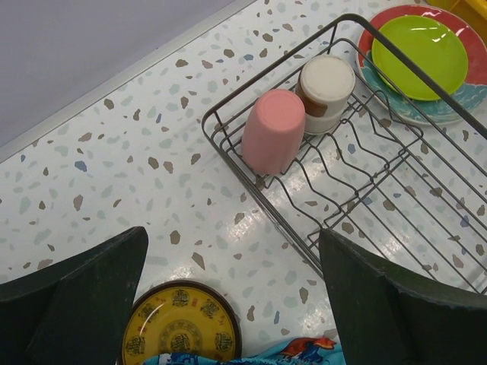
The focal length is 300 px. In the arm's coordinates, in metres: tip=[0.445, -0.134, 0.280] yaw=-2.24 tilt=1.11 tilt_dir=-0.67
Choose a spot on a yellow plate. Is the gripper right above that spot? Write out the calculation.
Yellow plate: pixel (181, 315)
Going straight down, the gripper lands at: (238, 255)
Error right in the picture ≈ -0.072 m
Error up in the picture ≈ -0.077 m
Picture right, in the arm's axes = (cos(yaw), sin(yaw)) = (cos(-2.24), sin(-2.24)) = (-0.620, -0.784)
Picture up, in the arm's axes = (-sin(yaw), cos(yaw)) = (0.784, -0.620)
Move = error right × picture right + error up × picture up = -0.072 × (-0.620, -0.784) + (-0.077) × (0.784, -0.620) = (-0.016, 0.104) m
Goal = tip + move = (0.445, -0.134) + (-0.016, 0.104) = (0.429, -0.030) m
Distance to move = √((-0.016)² + 0.104²) = 0.105 m
Lined up (within 0.02 m)? 0.105 ≥ 0.02, so no
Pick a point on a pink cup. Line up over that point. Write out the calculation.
Pink cup: pixel (275, 127)
Going straight down, the gripper lands at: (238, 255)
Error right in the picture ≈ 0.038 m
Error up in the picture ≈ 0.124 m
Picture right, in the arm's axes = (cos(yaw), sin(yaw)) = (cos(-2.24), sin(-2.24)) = (-0.620, -0.784)
Picture up, in the arm's axes = (-sin(yaw), cos(yaw)) = (0.784, -0.620)
Move = error right × picture right + error up × picture up = 0.038 × (-0.620, -0.784) + 0.124 × (0.784, -0.620) = (0.074, -0.107) m
Goal = tip + move = (0.445, -0.134) + (0.074, -0.107) = (0.519, -0.241) m
Distance to move = √(0.074² + (-0.107)²) = 0.130 m
Already lined up (within 0.02 m)? 0.130 ≥ 0.02, so no
